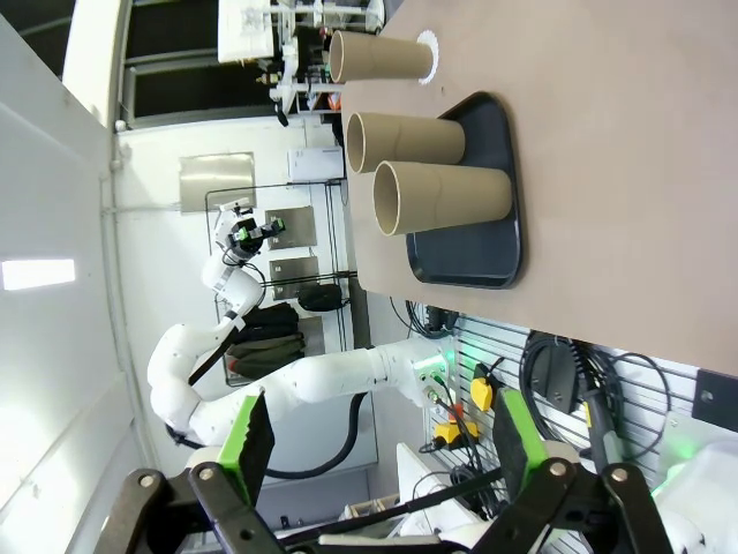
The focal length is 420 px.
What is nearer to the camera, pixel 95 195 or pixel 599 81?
pixel 599 81

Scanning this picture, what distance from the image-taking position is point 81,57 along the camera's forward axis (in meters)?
3.121

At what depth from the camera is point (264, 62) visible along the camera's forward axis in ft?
11.596

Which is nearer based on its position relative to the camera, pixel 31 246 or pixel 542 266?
pixel 542 266

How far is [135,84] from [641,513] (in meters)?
5.093

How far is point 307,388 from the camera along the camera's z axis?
0.913m

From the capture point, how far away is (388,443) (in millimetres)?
3989

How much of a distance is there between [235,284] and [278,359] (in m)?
2.886

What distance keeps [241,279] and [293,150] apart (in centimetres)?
334.2

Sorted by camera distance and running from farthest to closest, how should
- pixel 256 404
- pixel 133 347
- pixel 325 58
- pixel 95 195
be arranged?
pixel 133 347 > pixel 95 195 > pixel 325 58 > pixel 256 404

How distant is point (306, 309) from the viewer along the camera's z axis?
3950 millimetres

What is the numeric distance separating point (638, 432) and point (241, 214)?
97.6 cm

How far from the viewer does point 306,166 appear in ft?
13.503

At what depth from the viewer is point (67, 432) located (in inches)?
84.65

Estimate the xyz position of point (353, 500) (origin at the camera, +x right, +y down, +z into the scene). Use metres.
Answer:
(-0.202, 2.563, 4.652)

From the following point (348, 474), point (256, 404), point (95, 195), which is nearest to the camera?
point (256, 404)

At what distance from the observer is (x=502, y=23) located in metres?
0.436

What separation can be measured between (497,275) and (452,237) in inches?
4.99

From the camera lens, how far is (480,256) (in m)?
0.581

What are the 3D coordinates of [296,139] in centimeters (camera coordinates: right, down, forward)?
(-77.3, -158.5, 419.3)

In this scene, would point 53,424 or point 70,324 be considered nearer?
point 53,424

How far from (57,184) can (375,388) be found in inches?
116.92

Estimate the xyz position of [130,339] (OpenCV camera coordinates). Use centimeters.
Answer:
(-241.2, 51.1, 373.2)
